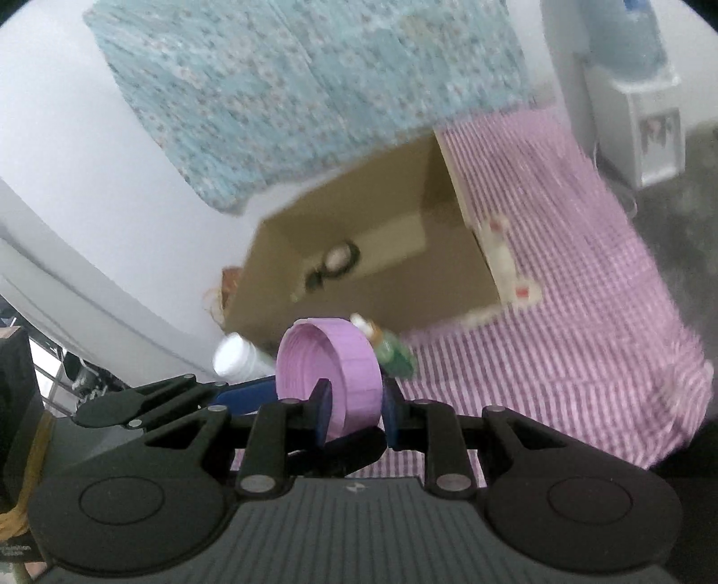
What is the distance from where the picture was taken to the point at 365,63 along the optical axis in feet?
2.56

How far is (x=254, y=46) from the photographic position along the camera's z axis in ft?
2.41

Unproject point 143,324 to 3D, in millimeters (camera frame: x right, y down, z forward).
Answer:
(-675, 64, 916)

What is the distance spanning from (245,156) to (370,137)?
0.44m

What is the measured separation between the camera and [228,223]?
48.45 inches

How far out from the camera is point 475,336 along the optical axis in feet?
1.05

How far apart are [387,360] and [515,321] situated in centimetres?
13.0

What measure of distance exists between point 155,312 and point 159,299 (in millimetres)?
44

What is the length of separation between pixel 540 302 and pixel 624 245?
4.70 inches

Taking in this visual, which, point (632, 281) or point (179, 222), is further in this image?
point (179, 222)

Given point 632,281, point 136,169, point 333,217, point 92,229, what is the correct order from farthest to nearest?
point 136,169
point 92,229
point 333,217
point 632,281

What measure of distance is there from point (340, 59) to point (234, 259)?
0.80m

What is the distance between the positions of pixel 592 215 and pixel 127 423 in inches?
17.86

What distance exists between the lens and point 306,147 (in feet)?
3.35

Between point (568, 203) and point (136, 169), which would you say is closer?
point (568, 203)

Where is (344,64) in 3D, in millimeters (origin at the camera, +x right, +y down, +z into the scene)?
(-32, -692, 785)

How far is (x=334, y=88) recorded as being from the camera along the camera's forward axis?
849 mm

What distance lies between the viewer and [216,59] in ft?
2.48

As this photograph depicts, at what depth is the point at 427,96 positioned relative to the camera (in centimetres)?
84.8

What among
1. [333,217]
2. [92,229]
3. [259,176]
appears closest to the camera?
[333,217]

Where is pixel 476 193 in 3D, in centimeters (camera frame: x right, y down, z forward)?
(17.1, -15.7, 43.4)

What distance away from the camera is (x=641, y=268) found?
0.24m

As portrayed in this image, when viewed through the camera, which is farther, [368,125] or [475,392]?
[368,125]
